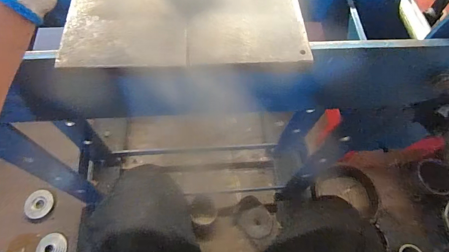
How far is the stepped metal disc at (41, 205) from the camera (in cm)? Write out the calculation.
Endpoints: (23, 205), (54, 205)
True span ≈ 8.5 cm
Apparent span = 54 - 23 = 31 px
Focal length ≈ 310 px
Depth = focal length * true span / apparent span = 310 * 8.5 / 31 = 85.0 cm
